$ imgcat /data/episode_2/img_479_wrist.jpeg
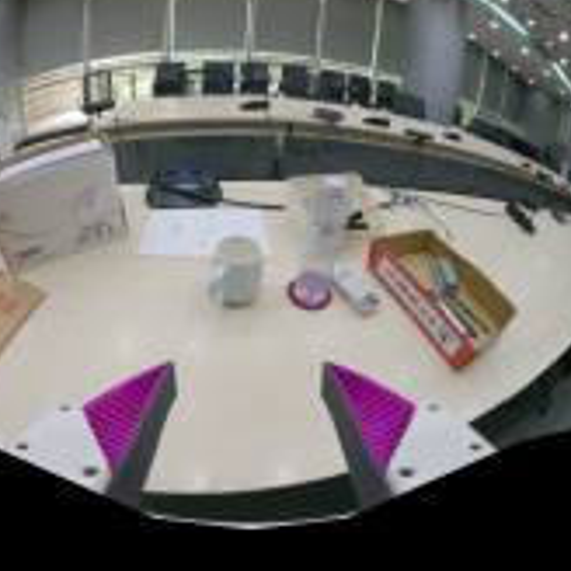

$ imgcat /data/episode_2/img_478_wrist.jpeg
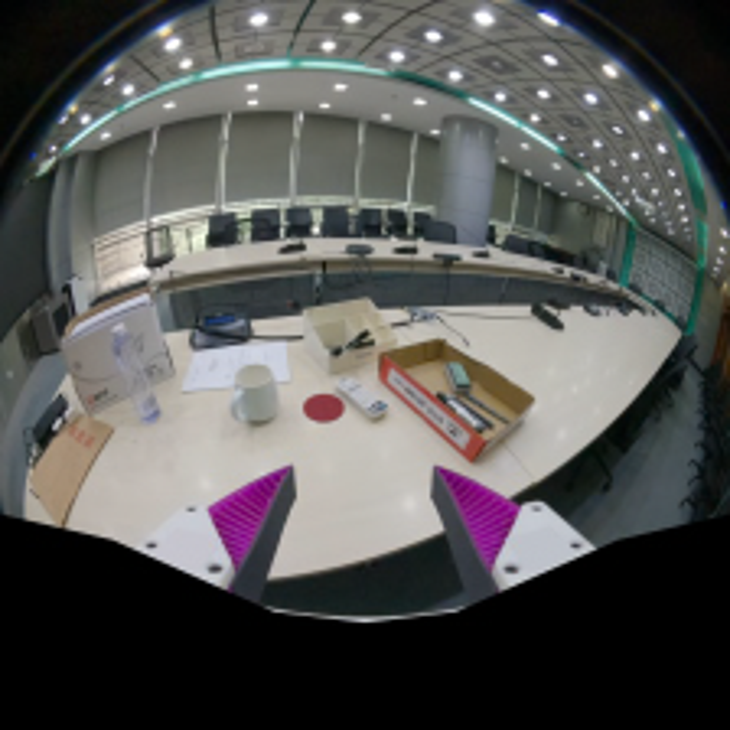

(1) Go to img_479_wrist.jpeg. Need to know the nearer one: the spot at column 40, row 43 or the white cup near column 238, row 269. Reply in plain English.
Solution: Looking at the spot at column 40, row 43 and the white cup near column 238, row 269, what sits nearer the lens is the white cup near column 238, row 269.
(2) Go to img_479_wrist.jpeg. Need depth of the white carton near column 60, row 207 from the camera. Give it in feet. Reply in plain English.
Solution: From the lens, the white carton near column 60, row 207 is about 1.6 feet away.
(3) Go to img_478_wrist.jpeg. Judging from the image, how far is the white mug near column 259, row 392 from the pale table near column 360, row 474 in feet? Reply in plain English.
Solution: The Euclidean distance from the white mug near column 259, row 392 to the pale table near column 360, row 474 measures 0.8 feet.
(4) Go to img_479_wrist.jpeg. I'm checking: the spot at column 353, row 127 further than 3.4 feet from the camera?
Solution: Yes
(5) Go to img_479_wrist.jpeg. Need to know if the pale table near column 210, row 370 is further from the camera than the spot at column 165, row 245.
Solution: No
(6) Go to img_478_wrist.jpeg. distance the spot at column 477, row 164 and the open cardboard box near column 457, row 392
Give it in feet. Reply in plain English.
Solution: The vector from the spot at column 477, row 164 to the open cardboard box near column 457, row 392 has a length of 15.2 feet.
